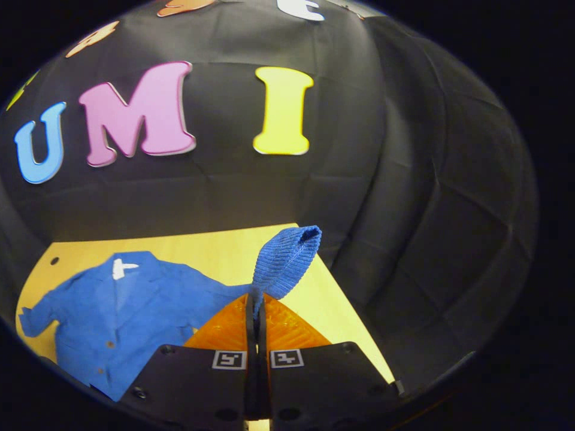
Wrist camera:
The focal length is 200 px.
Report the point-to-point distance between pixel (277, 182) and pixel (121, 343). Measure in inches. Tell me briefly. Estimated: 26 inches.
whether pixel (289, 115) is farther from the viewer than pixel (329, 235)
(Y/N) N
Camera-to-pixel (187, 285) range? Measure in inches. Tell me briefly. That's 15 inches.
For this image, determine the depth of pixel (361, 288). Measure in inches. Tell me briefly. Around 32 inches.
